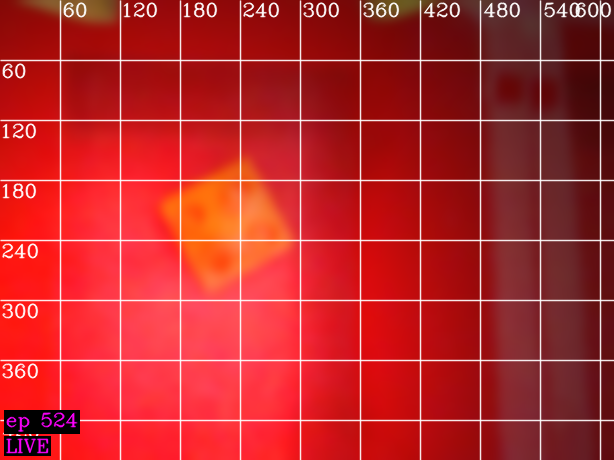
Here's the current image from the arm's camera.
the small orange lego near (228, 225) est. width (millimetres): 33
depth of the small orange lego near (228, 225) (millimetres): 164
